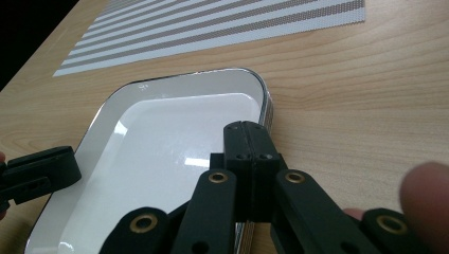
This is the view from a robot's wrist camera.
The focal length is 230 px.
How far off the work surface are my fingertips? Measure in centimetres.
about 3.9 cm

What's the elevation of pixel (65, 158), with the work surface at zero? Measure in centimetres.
about 4.1 cm

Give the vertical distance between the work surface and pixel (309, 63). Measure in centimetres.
about 0.0 cm

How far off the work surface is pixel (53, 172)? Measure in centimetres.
about 4.1 cm

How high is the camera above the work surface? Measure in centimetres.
about 13.2 cm

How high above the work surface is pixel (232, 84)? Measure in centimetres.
about 1.7 cm

